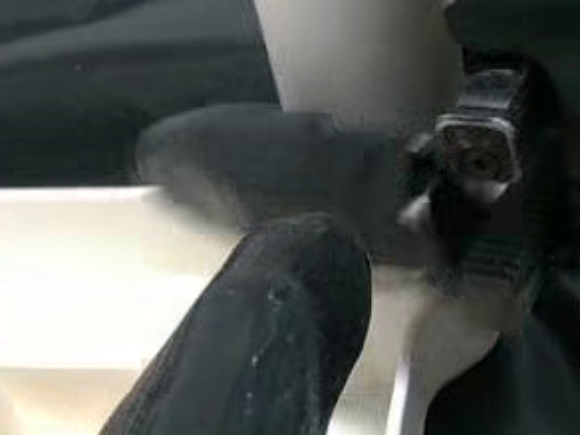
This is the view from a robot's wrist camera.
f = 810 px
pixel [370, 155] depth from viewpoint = 115 mm
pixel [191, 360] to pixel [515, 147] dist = 58 mm
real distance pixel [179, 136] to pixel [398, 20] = 44 mm
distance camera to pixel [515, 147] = 106 mm
